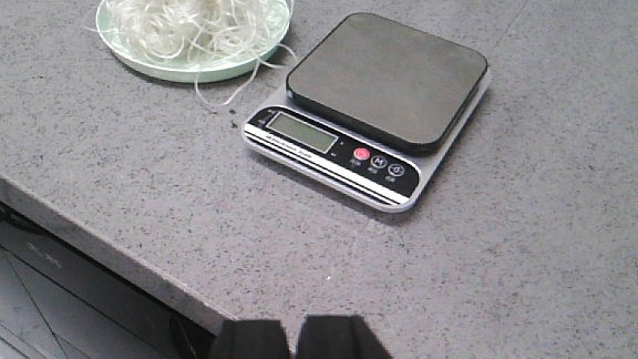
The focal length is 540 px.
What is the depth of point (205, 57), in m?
0.493
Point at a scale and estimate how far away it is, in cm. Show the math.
Location: (368, 114)
Endpoints: (295, 65), (451, 143)
Span in pixels = √((451 − 295)² + (143 − 65)²) = 174 px
Actual span ≈ 14.2 cm
Distance = focal length × actual span ÷ span in pixels = 540 × 14.2 ÷ 174 = 44.1 cm
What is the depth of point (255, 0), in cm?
50.6
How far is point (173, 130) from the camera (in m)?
0.454
